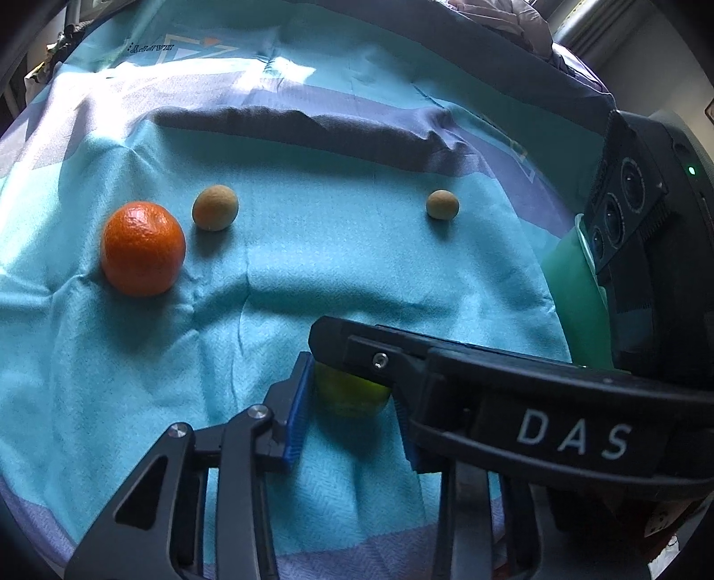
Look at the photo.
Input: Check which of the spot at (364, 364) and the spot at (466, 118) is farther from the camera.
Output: The spot at (466, 118)
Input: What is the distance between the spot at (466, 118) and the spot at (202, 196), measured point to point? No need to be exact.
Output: 0.40 m
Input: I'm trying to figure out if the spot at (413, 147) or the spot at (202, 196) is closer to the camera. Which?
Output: The spot at (202, 196)
